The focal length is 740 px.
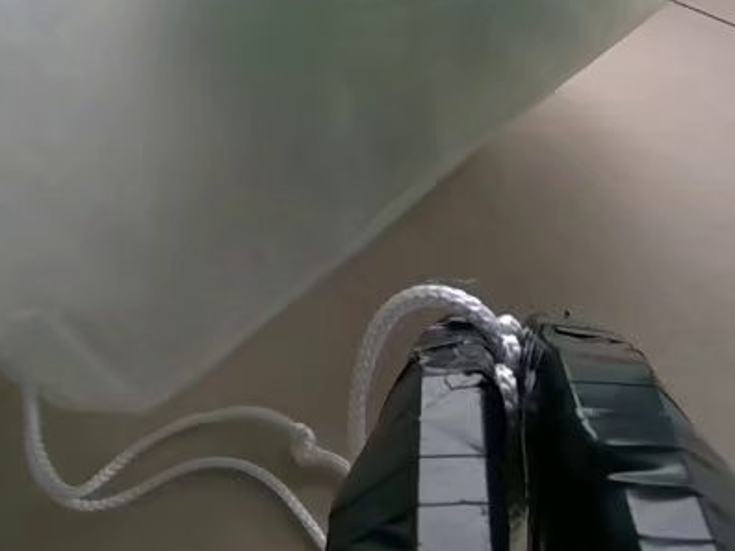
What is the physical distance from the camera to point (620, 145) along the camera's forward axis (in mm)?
228

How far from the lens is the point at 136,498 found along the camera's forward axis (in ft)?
0.583

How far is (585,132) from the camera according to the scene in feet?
0.767

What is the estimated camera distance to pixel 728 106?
23.3 cm

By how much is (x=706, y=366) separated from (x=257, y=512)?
117 millimetres

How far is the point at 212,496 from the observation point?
0.576ft

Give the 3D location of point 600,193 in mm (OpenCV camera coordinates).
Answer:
(71, -25, 218)

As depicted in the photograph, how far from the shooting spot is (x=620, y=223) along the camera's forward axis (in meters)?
0.210

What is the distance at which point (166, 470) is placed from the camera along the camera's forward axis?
7.07 inches

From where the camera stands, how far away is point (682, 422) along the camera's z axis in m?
0.066

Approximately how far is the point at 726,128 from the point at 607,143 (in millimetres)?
39

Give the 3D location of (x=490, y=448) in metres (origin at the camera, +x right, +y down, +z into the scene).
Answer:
(0.011, 0.015, 0.064)

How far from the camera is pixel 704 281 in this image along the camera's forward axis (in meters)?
0.195

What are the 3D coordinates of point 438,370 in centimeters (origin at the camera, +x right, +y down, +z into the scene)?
(0.8, 1.0, 7.5)
